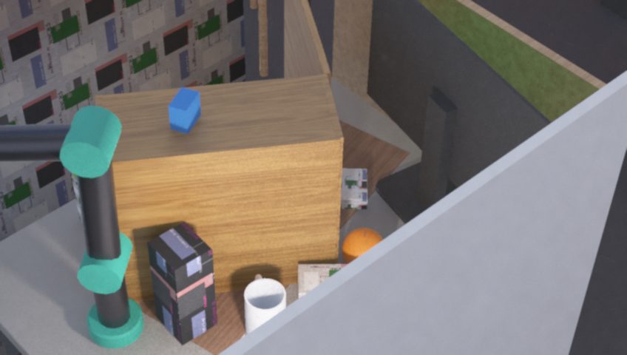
**Can you tell how far the mug at [262, 299] is from the camera?**
2.11 metres.

**Is the box at [354, 188] at a shallower depth than the block at [185, 110]? (Y/N)**
N.

**does the monitor at [440, 105] sit further than 1 metre away from the lens
(Y/N)**
Y.

**How far is it from the spot at [399, 67] over to the monitor at [440, 105]?**
0.16 metres.

